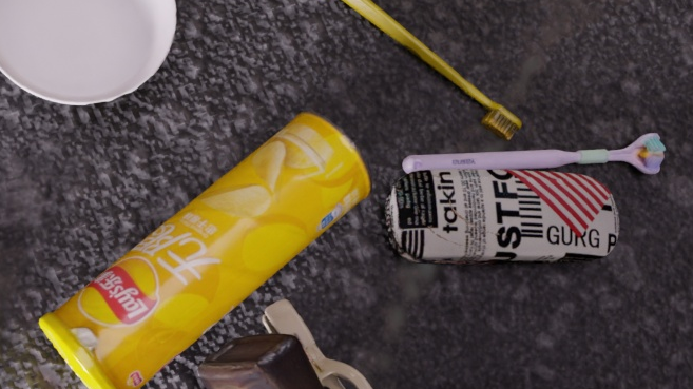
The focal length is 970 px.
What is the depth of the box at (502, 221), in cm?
64.3
